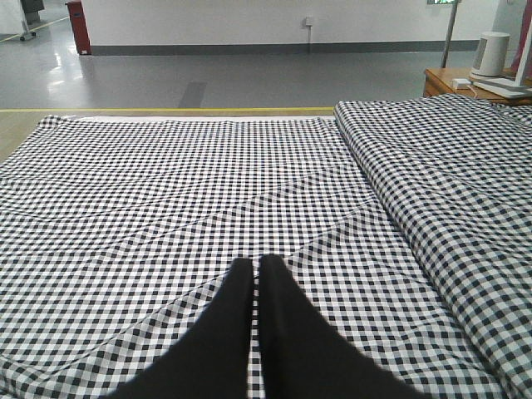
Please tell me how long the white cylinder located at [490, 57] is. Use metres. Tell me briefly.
Probably 0.19 metres.
